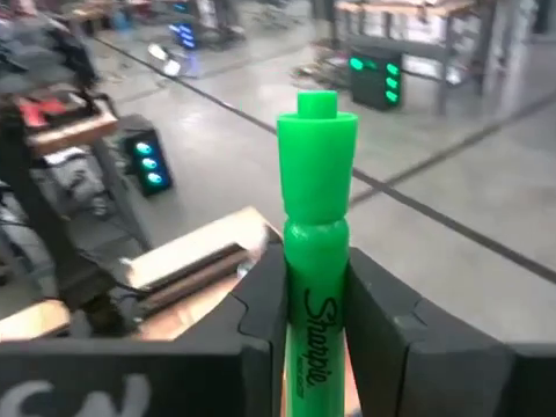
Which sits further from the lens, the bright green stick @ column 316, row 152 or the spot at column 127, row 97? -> the spot at column 127, row 97
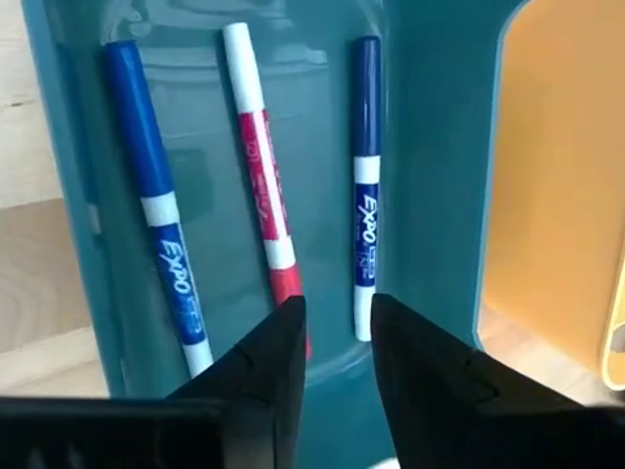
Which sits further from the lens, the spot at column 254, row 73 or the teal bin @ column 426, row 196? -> the teal bin @ column 426, row 196
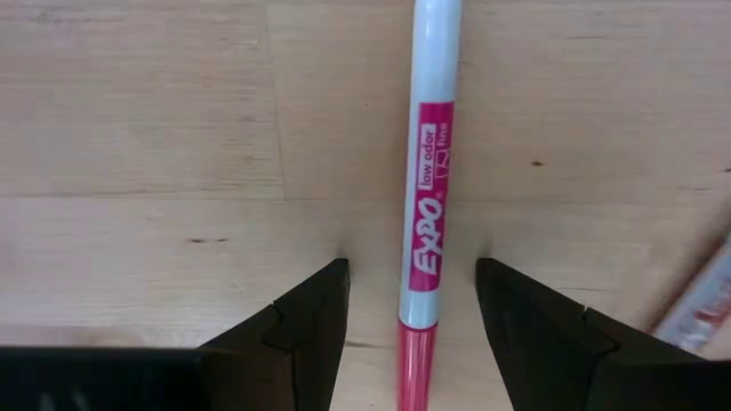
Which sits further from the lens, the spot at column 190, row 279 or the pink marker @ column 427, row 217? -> the spot at column 190, row 279
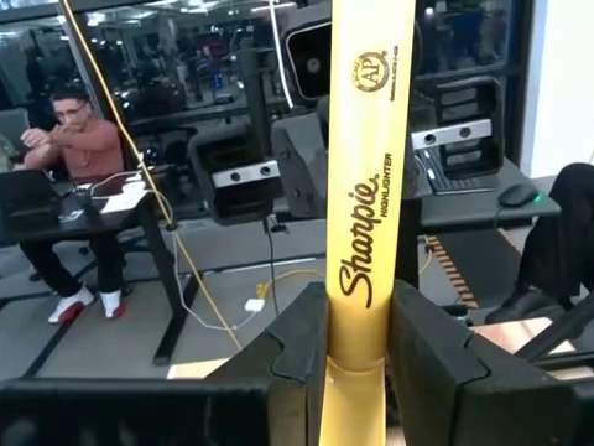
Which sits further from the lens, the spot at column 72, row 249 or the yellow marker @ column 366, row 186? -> the spot at column 72, row 249
